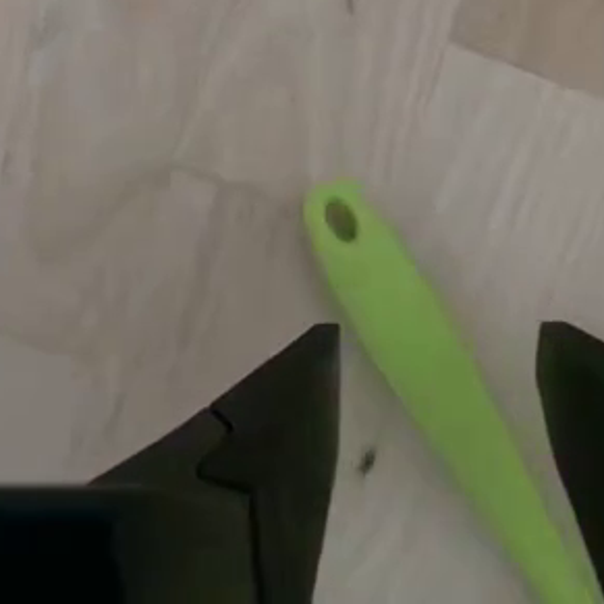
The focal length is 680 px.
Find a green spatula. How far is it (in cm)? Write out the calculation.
Position in the image: (385, 295)
Opposite edges: (417, 421), (480, 381)
Span in the image = √((480 - 417)² + (421 - 381)²) = 75 px
True span ≈ 1.6 cm
Distance from the camera = focal length · true span / span in the image = 680 · 1.6 / 75 = 14.5 cm
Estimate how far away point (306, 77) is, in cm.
14.7
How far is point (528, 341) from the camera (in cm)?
15.2
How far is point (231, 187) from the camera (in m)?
0.14
